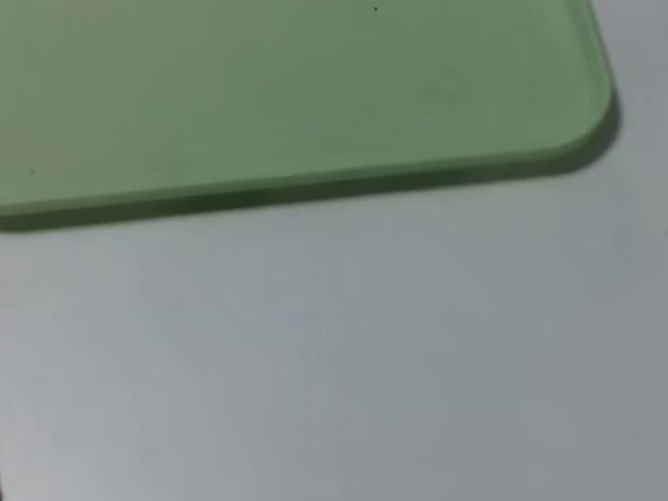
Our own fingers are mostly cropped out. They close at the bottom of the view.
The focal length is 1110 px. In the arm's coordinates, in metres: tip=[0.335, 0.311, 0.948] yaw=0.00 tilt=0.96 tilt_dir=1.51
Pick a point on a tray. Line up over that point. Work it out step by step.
Tray: pixel (263, 186)
Where the gripper would land: below the picture
Error right in the picture: about -0.040 m
Error up in the picture: about 0.187 m
Picture right, in the arm's axes = (cos(yaw), sin(yaw)) = (cos(0.00), sin(0.00)) = (1.000, 0.000)
Picture up, in the arm's axes = (-sin(yaw), cos(yaw)) = (0.000, 1.000)
Move = error right * picture right + error up * picture up = -0.040 * (1.000, 0.000) + 0.187 * (0.000, 1.000) = (-0.040, 0.187) m
New position = tip + move = (0.335, 0.311) + (-0.040, 0.187) = (0.295, 0.498) m
Distance to move = sqrt((-0.040)^2 + 0.187^2) = 0.191 m
Lined up to begin with (within 0.02 m)? 0.191 >= 0.02, so no
